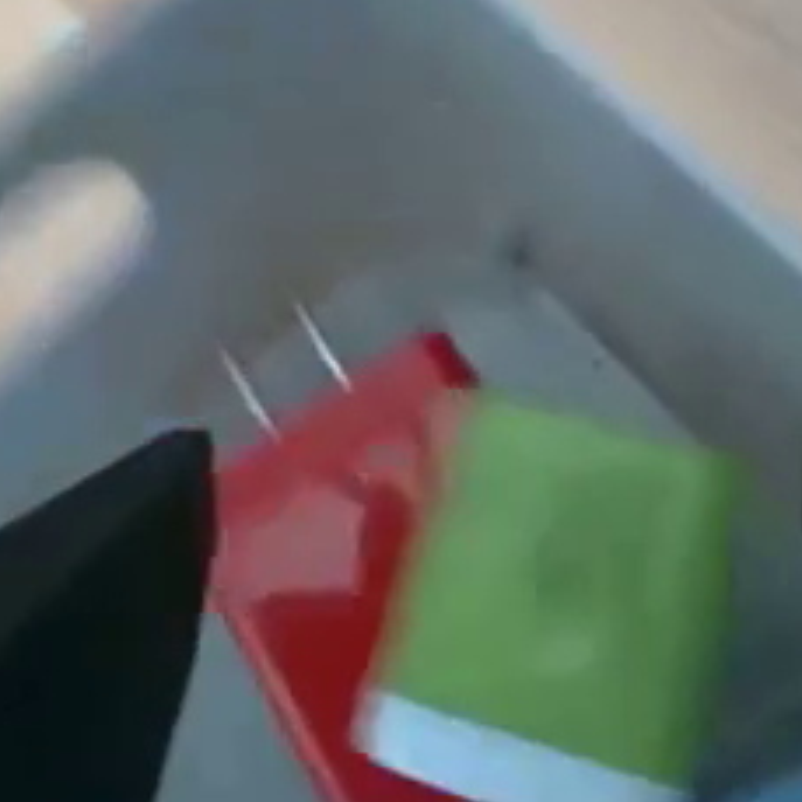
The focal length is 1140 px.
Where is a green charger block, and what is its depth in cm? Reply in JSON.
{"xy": [537, 709], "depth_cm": 10.8}
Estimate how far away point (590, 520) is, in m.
0.111
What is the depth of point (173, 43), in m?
0.122
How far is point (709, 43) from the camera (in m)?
0.187
